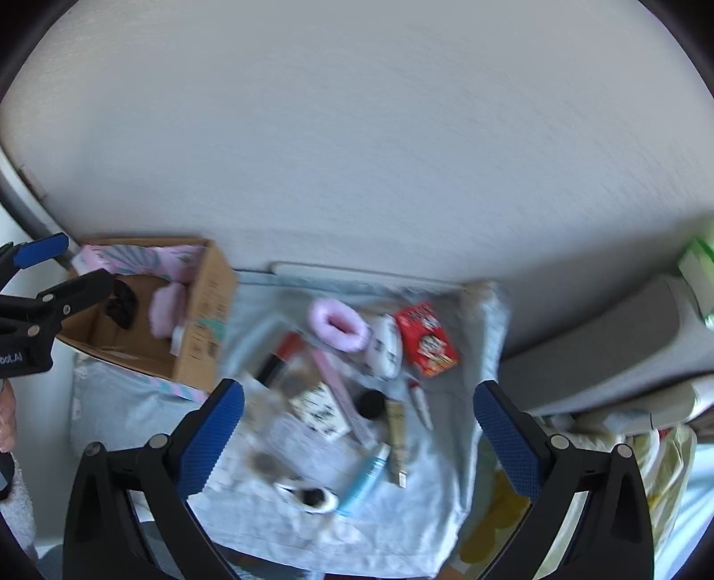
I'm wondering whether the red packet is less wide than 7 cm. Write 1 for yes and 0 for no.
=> 1
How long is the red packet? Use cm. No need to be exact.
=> close to 9 cm
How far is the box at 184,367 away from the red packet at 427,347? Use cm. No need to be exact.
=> The distance is about 27 cm.
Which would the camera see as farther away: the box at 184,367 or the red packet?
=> Farther: the red packet
